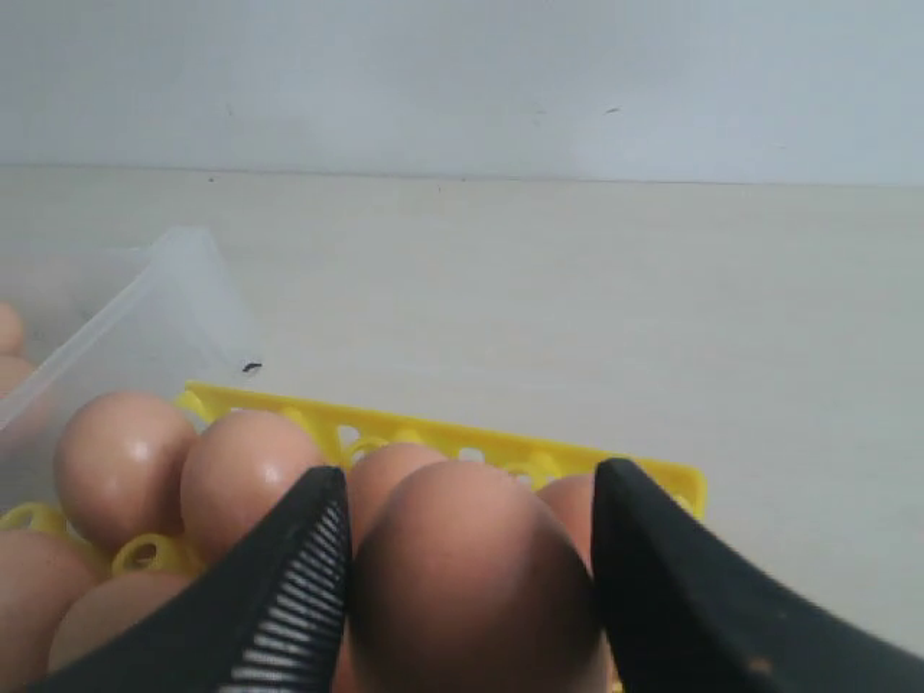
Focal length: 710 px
Based on this wrist cam shot, is the placed egg at column 126, row 441 left of where the TCP is now? (yes/no)
=> Yes
How deep is the placed egg at column 126, row 441 relative to the fingertips, in the gripper's pointing direction? Roughly is fine. Tell me briefly.
=> About 8 cm, forward only.
